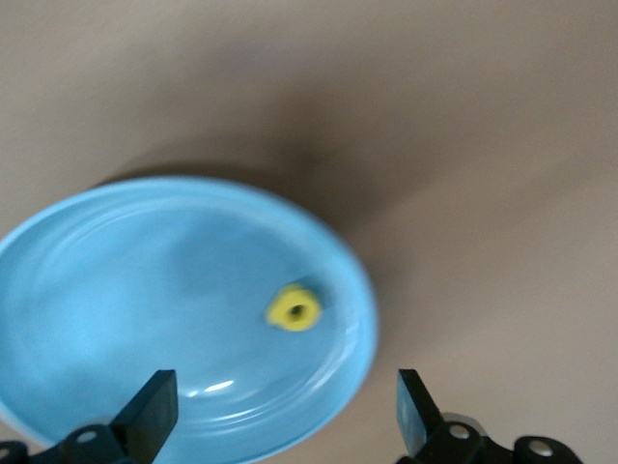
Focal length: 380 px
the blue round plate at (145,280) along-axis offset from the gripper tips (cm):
3.1
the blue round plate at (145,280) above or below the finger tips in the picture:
above
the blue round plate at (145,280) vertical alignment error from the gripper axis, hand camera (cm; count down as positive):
-3.7
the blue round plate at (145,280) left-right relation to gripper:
left
